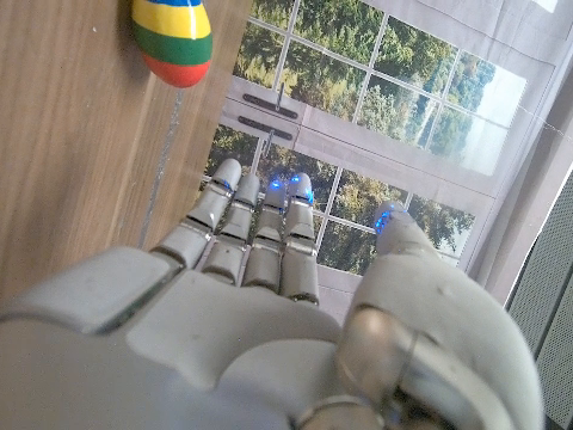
### The point at (338, 232) is it farther from camera than the point at (208, 223)? Reply YES or NO.
YES.

### Between the point at (490, 164) and the point at (98, 66), how far is it, in cm? Leave out the unit.
80.6

### Out of the point at (490, 164) and the point at (98, 66), which one is the farther away?
point at (490, 164)

### Pick the nearer of the point at (283, 158) and the point at (190, 123).
point at (190, 123)

### Depth to the point at (457, 149), please. [cm] Leave out the unit.
65.3

